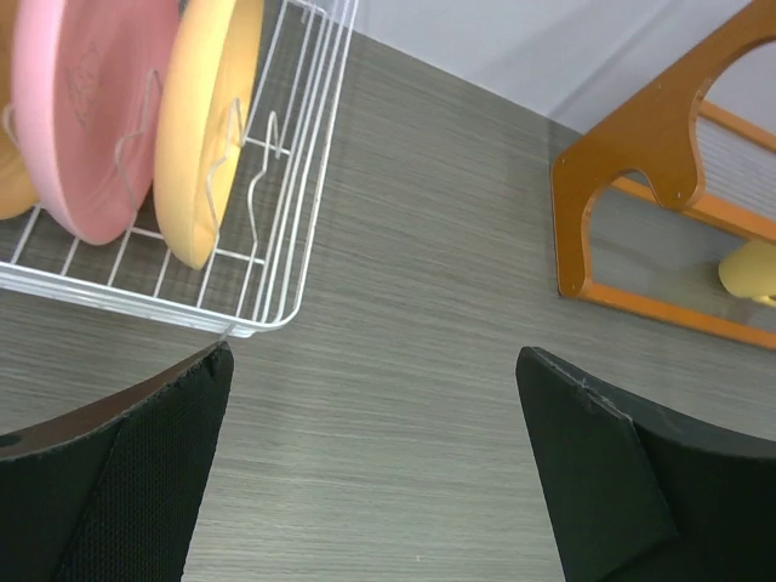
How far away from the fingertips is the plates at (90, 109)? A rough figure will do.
0.26 m
